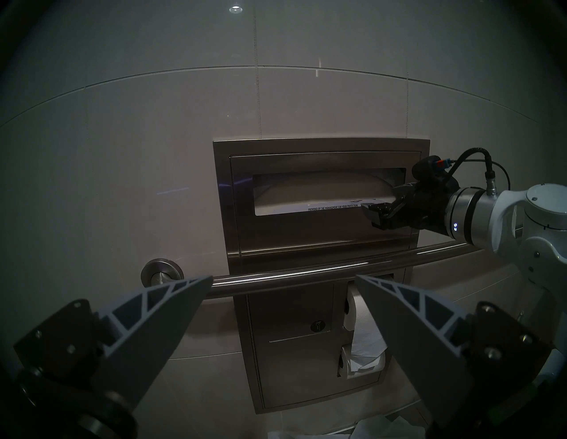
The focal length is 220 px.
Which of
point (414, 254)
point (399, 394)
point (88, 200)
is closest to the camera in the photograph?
point (88, 200)

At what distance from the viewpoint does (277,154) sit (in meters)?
0.375

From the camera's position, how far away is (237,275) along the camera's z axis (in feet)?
1.240

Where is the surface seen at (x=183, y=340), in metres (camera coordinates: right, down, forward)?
(-0.225, 0.274, 0.454)

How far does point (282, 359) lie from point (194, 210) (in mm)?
422

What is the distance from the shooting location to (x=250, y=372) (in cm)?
50.9

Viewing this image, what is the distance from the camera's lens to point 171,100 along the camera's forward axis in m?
0.320

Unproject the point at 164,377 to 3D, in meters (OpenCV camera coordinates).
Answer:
(-0.305, 0.406, 0.479)

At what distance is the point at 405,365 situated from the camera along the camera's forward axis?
0.068 metres

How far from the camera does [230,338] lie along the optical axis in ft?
1.556

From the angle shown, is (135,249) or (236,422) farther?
(236,422)

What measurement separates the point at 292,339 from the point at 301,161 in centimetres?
41.1

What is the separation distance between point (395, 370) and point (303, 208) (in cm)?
67.0

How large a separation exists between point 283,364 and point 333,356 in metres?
0.136

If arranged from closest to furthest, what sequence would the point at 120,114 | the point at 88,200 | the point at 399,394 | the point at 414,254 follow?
the point at 120,114, the point at 88,200, the point at 414,254, the point at 399,394

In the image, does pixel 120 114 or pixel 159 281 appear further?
pixel 159 281

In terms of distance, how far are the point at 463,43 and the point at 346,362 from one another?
0.852 metres

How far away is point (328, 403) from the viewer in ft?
2.068

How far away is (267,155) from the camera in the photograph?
37.1 cm

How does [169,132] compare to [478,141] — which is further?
[478,141]

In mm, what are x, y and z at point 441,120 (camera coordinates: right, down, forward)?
(350, -221, 419)

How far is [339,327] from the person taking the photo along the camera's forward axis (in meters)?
0.517

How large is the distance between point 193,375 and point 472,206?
2.199ft
